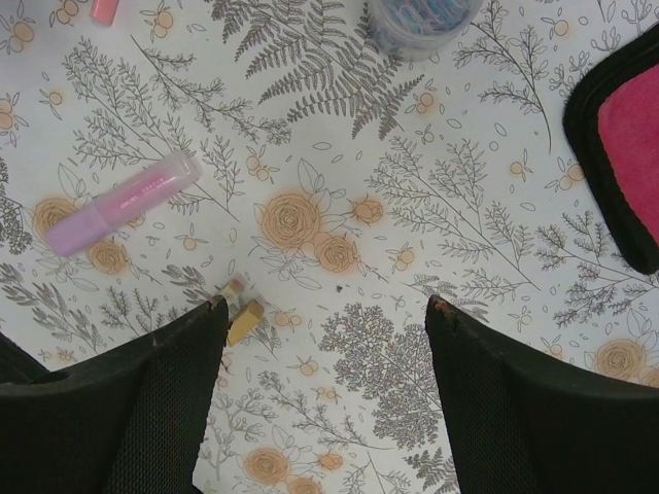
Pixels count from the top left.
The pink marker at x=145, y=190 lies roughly 186 mm from the fingertips.
